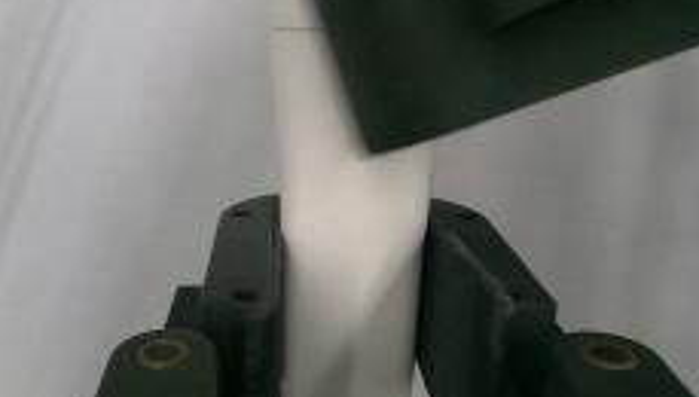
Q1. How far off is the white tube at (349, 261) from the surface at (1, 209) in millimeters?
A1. approx. 113 millimetres

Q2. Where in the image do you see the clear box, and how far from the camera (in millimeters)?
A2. clear box not visible

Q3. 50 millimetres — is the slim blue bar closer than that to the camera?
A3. no slim blue bar in this image

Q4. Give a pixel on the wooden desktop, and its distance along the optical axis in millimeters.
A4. wooden desktop not found

